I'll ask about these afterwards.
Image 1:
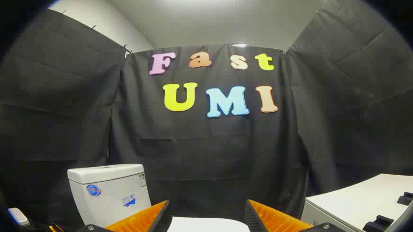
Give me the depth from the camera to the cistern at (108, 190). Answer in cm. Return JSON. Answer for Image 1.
{"result_cm": 39.1}
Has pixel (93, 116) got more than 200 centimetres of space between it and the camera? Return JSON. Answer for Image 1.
{"result": false}
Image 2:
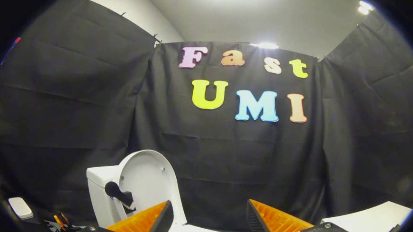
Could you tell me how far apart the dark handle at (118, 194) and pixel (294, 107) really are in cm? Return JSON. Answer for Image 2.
{"result_cm": 139.5}
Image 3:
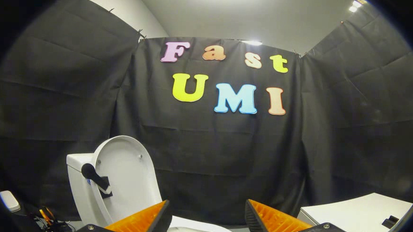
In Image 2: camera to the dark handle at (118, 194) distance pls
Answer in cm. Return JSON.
{"result_cm": 29.3}
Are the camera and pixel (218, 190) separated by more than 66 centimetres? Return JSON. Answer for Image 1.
{"result": true}
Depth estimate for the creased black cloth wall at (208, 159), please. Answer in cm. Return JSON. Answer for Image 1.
{"result_cm": 114.6}
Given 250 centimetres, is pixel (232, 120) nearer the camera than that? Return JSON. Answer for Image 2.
{"result": true}
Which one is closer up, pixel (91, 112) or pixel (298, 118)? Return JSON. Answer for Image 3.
{"result": "pixel (91, 112)"}
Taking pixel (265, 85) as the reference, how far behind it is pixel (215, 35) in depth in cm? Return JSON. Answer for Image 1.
{"result_cm": 121.7}
